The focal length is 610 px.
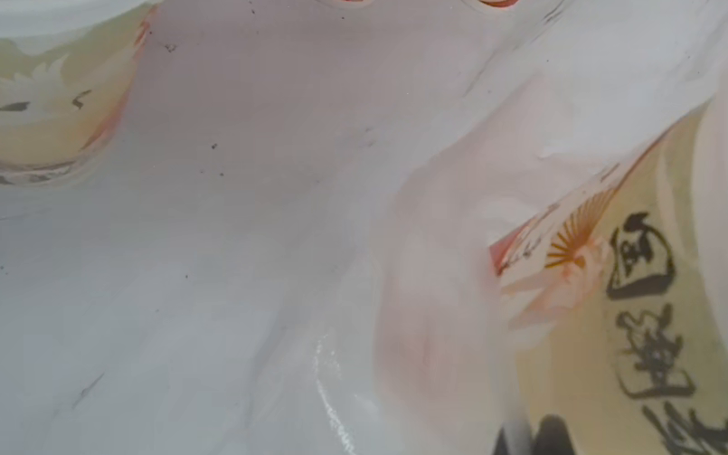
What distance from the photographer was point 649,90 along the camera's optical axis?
440 millimetres

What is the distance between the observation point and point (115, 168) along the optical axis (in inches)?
12.28

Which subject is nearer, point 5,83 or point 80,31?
point 80,31

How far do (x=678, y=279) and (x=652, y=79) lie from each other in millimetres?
421

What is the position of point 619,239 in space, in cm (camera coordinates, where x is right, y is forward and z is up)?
(4.5, 10.3, -0.3)

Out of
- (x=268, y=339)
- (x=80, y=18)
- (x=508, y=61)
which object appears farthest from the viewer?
(x=508, y=61)

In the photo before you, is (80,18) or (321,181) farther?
(321,181)

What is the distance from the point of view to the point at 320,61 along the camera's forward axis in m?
0.35

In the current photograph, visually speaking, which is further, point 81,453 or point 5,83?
point 81,453

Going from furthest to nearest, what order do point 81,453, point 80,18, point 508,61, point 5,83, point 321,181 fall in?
point 508,61, point 321,181, point 81,453, point 5,83, point 80,18

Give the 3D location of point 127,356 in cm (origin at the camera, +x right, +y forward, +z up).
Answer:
(-9.0, 29.8, -4.6)

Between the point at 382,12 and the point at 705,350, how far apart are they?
330 mm

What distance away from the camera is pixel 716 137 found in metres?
0.08

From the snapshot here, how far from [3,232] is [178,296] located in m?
0.07

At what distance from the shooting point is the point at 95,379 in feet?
0.96

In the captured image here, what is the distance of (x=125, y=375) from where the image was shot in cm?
29.6

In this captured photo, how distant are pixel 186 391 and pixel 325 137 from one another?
12.6 cm

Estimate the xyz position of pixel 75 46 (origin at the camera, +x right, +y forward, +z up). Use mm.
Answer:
(-71, 178, 45)

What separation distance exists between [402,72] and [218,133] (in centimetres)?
10.9

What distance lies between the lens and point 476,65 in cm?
38.9

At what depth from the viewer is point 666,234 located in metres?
0.09

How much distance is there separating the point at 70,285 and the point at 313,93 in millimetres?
134

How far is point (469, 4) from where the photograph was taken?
397 mm
